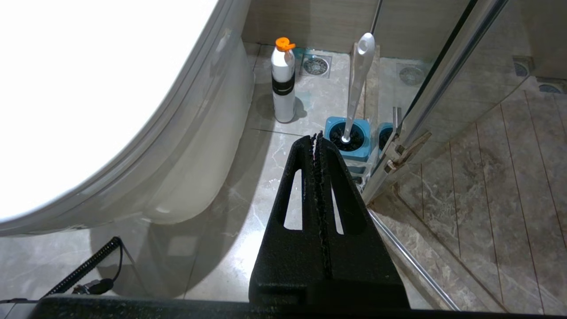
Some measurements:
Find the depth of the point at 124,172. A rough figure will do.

350 mm.

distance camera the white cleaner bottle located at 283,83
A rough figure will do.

677 mm.

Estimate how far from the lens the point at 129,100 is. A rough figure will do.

362 mm.

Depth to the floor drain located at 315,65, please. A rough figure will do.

912 mm.

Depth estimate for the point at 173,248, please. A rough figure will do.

676 mm.

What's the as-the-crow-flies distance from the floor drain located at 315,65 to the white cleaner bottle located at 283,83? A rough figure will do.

285 mm.

